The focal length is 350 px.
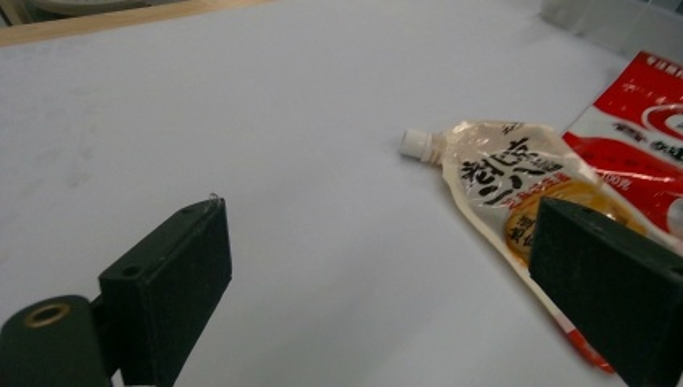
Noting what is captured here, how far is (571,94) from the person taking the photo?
1.020 ft

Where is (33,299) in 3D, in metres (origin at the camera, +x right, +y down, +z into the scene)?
(-0.137, 0.047, 0.154)

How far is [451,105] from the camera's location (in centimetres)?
28.2

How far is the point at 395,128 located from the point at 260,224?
125mm

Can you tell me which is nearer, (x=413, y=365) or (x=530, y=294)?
(x=413, y=365)

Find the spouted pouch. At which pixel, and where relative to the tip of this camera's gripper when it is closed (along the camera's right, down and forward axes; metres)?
(503, 173), offset (0.093, -0.020, 0.108)

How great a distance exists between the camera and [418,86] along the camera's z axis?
297mm

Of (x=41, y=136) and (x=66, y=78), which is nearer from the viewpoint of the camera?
(x=41, y=136)

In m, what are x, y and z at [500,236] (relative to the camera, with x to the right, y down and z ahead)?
(0.087, 0.024, 0.193)

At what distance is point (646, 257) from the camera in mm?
65

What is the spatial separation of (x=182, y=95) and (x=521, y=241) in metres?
0.247

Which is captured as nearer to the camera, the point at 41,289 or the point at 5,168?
the point at 41,289

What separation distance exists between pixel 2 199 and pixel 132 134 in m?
0.074

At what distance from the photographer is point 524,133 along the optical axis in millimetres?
235

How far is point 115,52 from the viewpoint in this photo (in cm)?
29.1

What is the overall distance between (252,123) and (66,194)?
116mm

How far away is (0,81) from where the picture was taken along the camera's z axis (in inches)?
9.91

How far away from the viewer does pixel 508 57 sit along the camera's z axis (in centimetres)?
34.7
